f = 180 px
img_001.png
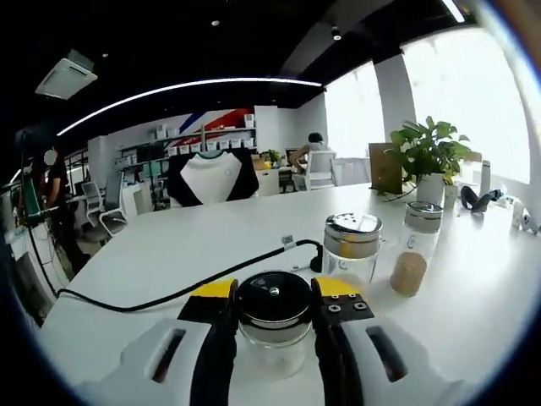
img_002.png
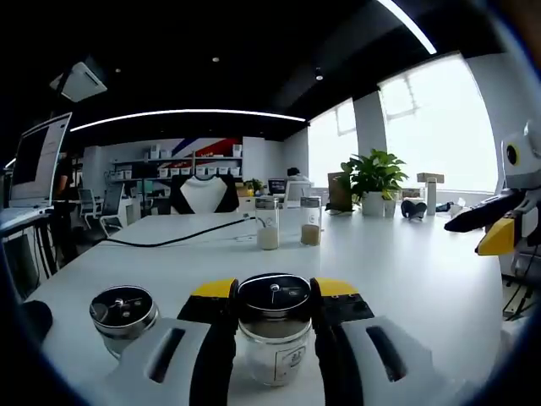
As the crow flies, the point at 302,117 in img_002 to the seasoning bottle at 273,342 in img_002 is 4.60 m.
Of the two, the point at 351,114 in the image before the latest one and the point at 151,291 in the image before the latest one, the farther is the point at 351,114 in the image before the latest one.
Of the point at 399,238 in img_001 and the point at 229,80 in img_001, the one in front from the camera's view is the point at 399,238 in img_001.
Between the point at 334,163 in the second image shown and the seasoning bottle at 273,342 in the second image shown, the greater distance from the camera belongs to the point at 334,163 in the second image shown.
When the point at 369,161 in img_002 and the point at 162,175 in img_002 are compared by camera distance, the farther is the point at 162,175 in img_002.
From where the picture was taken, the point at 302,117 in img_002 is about 4.08 m away.
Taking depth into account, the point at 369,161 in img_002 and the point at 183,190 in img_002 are 1.12 m apart.
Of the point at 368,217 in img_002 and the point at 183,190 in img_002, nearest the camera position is the point at 368,217 in img_002.
